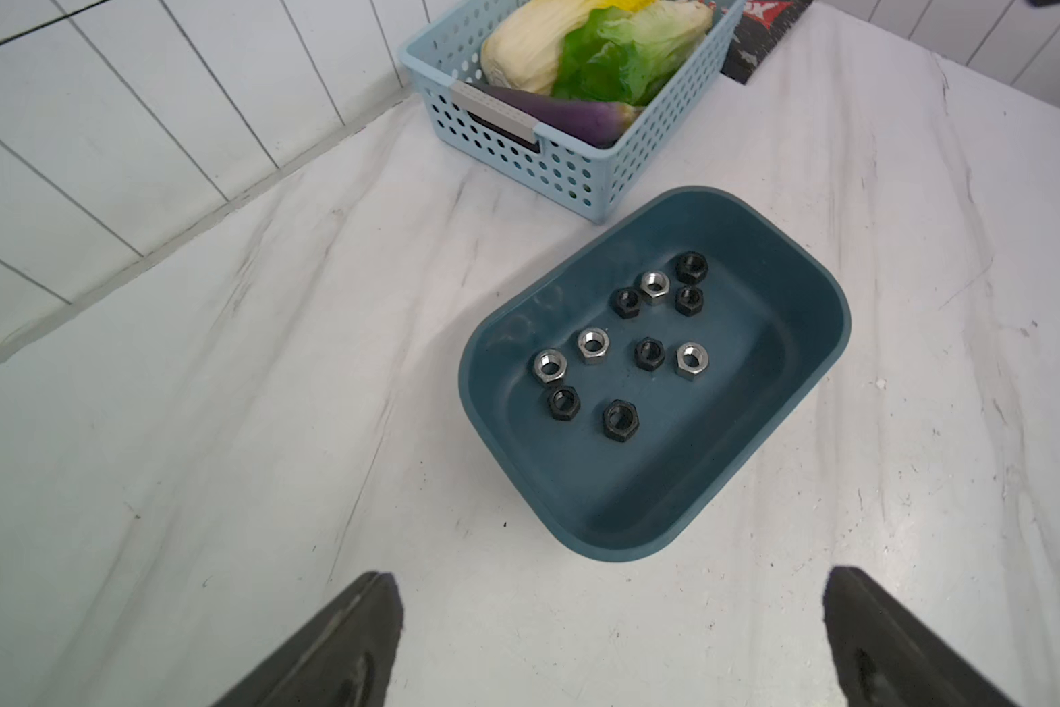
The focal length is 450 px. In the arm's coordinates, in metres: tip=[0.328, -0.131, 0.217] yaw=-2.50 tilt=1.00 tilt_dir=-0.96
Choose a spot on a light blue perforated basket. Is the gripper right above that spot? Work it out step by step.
Light blue perforated basket: pixel (577, 173)
Going straight down, the gripper lands at: (573, 601)
Gap right in the picture ≈ -0.002 m
Gap up in the picture ≈ 0.266 m
Picture right, in the arm's axes = (cos(yaw), sin(yaw)) = (cos(-2.50), sin(-2.50)) = (-0.801, -0.598)
Picture up, in the arm's axes = (-sin(yaw), cos(yaw)) = (0.598, -0.801)
Move = gap right × picture right + gap up × picture up = -0.002 × (-0.801, -0.598) + 0.266 × (0.598, -0.801) = (0.161, -0.212) m
New position = tip + move = (0.328, -0.131) + (0.161, -0.212) = (0.489, -0.343) m
Length of the move = √(0.161² + (-0.212)²) = 0.266 m
Lined up (within 0.02 m)? 0.266 ≥ 0.02, so no
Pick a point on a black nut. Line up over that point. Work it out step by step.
Black nut: pixel (618, 416)
Going straight down, the gripper lands at: (573, 601)
Gap right in the picture ≈ 0.030 m
Gap up in the picture ≈ 0.105 m
Picture right, in the arm's axes = (cos(yaw), sin(yaw)) = (cos(-2.50), sin(-2.50)) = (-0.801, -0.598)
Picture up, in the arm's axes = (-sin(yaw), cos(yaw)) = (0.598, -0.801)
Move = gap right × picture right + gap up × picture up = 0.030 × (-0.801, -0.598) + 0.105 × (0.598, -0.801) = (0.039, -0.102) m
New position = tip + move = (0.328, -0.131) + (0.039, -0.102) = (0.367, -0.233) m
Length of the move = √(0.039² + (-0.102)²) = 0.109 m
Already lined up (within 0.02 m)? 0.109 ≥ 0.02, so no
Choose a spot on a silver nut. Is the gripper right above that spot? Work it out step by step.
Silver nut: pixel (690, 356)
Going straight down, the gripper lands at: (573, 601)
Gap right in the picture ≈ 0.086 m
Gap up in the picture ≈ 0.150 m
Picture right, in the arm's axes = (cos(yaw), sin(yaw)) = (cos(-2.50), sin(-2.50)) = (-0.801, -0.598)
Picture up, in the arm's axes = (-sin(yaw), cos(yaw)) = (0.598, -0.801)
Move = gap right × picture right + gap up × picture up = 0.086 × (-0.801, -0.598) + 0.150 × (0.598, -0.801) = (0.021, -0.172) m
New position = tip + move = (0.328, -0.131) + (0.021, -0.172) = (0.349, -0.303) m
Length of the move = √(0.021² + (-0.172)²) = 0.173 m
Lined up (within 0.02 m)? 0.173 ≥ 0.02, so no
